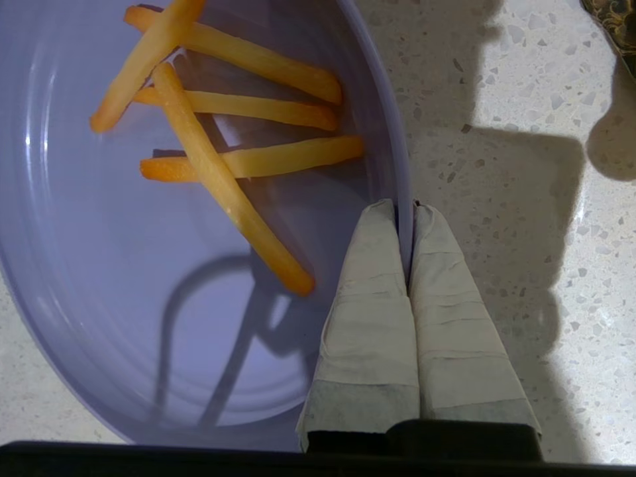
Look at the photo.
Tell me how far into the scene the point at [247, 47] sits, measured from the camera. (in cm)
around 16.6cm

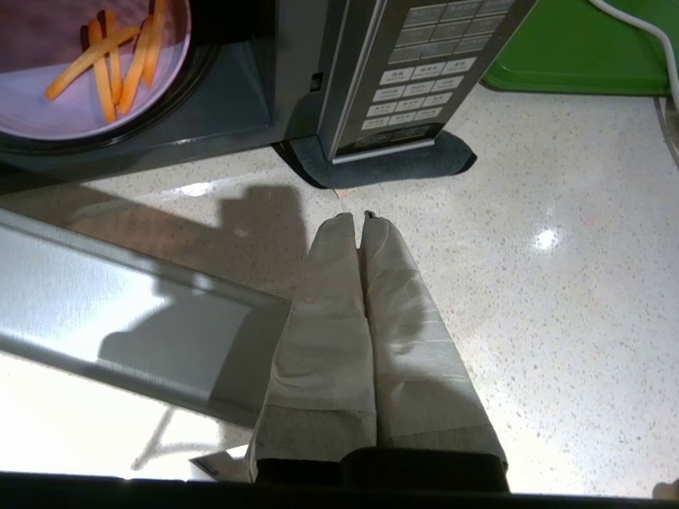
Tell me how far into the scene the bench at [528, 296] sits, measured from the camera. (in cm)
around 43.4cm

